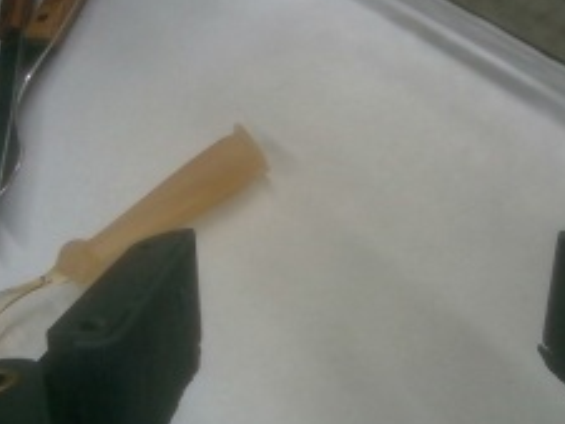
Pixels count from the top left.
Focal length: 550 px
In this image, the depth of pixel (478, 41) is roughly 0.222 metres.
From pixel (222, 412) to pixel (227, 166) it is 0.083 metres.
From the viewpoint of this photo, pixel (458, 171) is 0.195 metres away.
The 3D distance between pixel (478, 41) and pixel (458, 171) comes to 0.065 metres.
The distance from the camera to pixel (315, 91) minus the distance to pixel (483, 299) comes out to 0.054 metres.
The z-distance from the camera to pixel (222, 412) is 0.169 metres.
The camera sees pixel (287, 380) at a depth of 0.171 metres.
